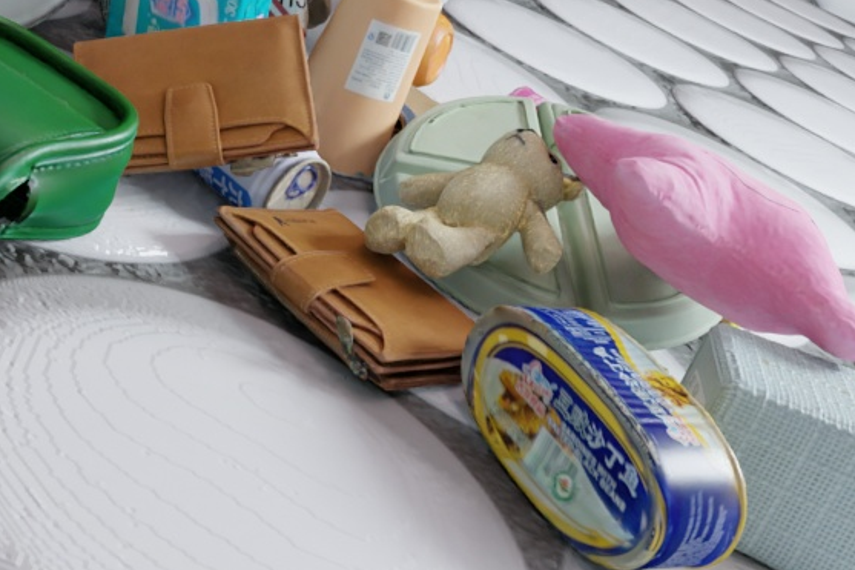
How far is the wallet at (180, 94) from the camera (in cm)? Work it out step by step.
Edge pixels: (73, 57), (302, 27)
Real span parallel to the image plane ≈ 12.6 cm
Span in pixels = √((302 − 73)² + (57 − 27)²) = 231 px
Focal length ≈ 1410 px
Distance from the camera = focal length × real span / span in pixels = 1410 × 12.6 / 231 = 76.9 cm
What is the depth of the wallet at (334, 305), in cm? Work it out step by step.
Edge pixels: (227, 205), (450, 384)
Real span parallel to the image plane ≈ 14.5 cm
Span in pixels = √((450 − 227)² + (384 − 205)²) = 286 px
Distance from the camera = focal length × real span / span in pixels = 1410 × 14.5 / 286 = 71.5 cm
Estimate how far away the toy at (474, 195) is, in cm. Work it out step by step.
Edge pixels: (371, 251), (561, 166)
Real span parallel to the image plane ≈ 11.4 cm
Span in pixels = √((561 − 371)² + (251 − 166)²) = 208 px
Distance from the camera = focal length × real span / span in pixels = 1410 × 11.4 / 208 = 77.3 cm
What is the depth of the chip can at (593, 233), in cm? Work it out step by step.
Edge pixels: (485, 99), (654, 347)
Real span parallel to the image plane ≈ 20.6 cm
Span in pixels = √((654 − 485)² + (347 − 99)²) = 300 px
Distance from the camera = focal length × real span / span in pixels = 1410 × 20.6 / 300 = 96.8 cm
